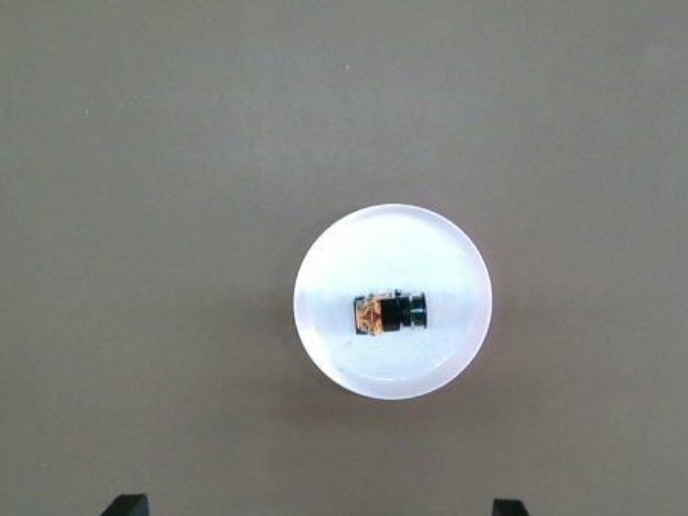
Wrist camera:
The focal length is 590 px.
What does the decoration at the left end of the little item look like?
It has a busy pattern of orange and dark markings.
lateral offset of the plate at (x=391, y=246) from the gripper fingers? Use inches.
right by 1.6
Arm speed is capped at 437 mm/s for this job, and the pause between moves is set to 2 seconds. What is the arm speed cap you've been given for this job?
The arm speed is capped at 437 mm/s.
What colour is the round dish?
White, with a slight lilac tint.
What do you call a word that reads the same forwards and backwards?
It is called a palindrome.
fingertips to the plate at (x=391, y=246), forward component along the gripper's pointing direction only? Use inches. Just the number.
15.7
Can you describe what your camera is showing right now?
A small dark object with a patterned orange section rests on a round, shallow dish on a plain brownish-grey surface, with two dark tips at the bottom edge of the view.
